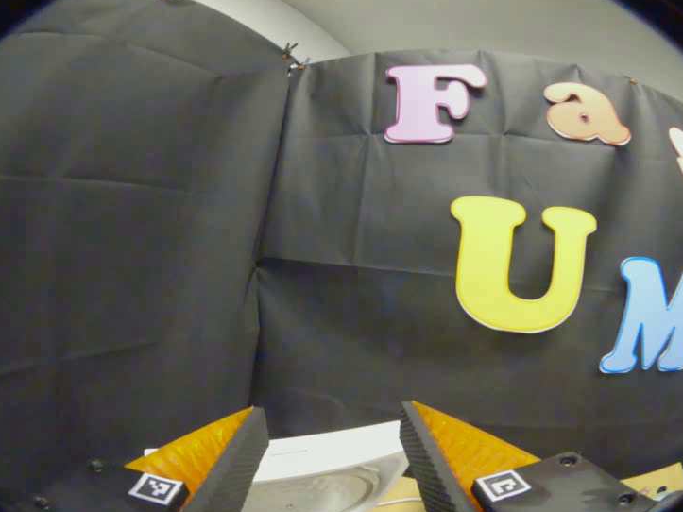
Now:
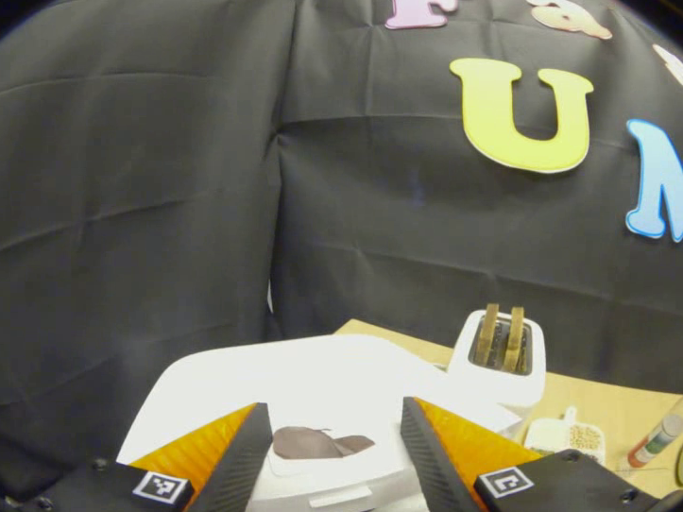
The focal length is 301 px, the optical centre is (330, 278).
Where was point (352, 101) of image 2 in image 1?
[340, 244]
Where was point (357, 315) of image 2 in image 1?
hidden
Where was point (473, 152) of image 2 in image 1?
[462, 313]
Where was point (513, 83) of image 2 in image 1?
[514, 229]
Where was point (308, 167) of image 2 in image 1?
[287, 310]
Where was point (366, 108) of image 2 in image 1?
[354, 255]
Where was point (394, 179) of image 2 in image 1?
[377, 335]
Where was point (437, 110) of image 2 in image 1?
[430, 265]
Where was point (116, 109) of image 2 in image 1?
[85, 230]
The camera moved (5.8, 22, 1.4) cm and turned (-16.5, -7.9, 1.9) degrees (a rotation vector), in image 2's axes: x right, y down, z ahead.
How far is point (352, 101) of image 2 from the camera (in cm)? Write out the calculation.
Match in image 1: (340, 244)
Lens distortion: too large to triangulate
Depth ≈ 66.5 cm
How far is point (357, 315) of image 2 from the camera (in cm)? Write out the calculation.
Match in image 1: hidden, so can't triangulate
Depth ≈ 86.1 cm
